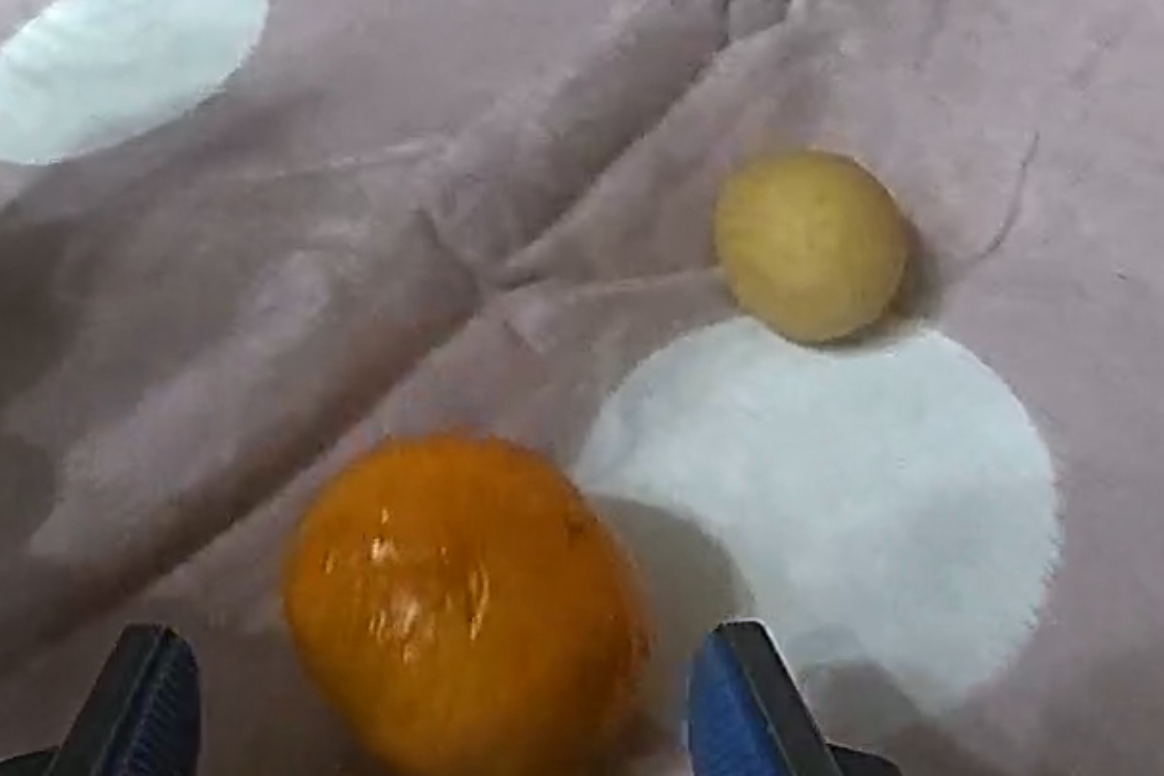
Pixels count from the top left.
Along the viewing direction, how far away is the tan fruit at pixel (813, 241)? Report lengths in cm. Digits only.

15.8

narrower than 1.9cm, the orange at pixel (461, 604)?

no

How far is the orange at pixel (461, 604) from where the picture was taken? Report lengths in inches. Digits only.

4.7

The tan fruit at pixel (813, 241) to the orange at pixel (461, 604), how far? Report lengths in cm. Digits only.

7.6

